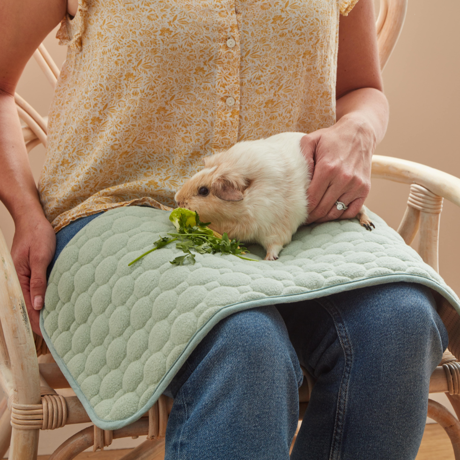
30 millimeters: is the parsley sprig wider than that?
yes
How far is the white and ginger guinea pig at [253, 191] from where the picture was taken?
about 818 millimeters
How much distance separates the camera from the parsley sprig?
about 784 millimeters
